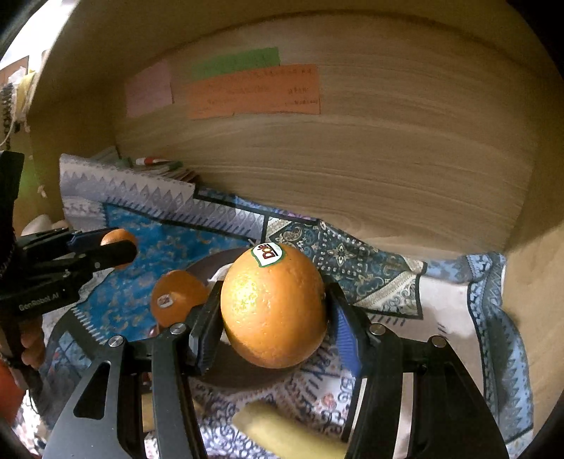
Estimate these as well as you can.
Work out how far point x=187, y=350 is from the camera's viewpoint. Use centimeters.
6.9 centimeters
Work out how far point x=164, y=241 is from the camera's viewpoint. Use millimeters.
299 millimeters
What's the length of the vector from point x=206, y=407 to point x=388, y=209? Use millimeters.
306 millimeters
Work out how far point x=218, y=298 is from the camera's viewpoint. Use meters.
0.099 meters
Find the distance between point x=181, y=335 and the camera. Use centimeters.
7.1 centimeters
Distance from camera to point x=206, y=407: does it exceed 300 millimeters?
no
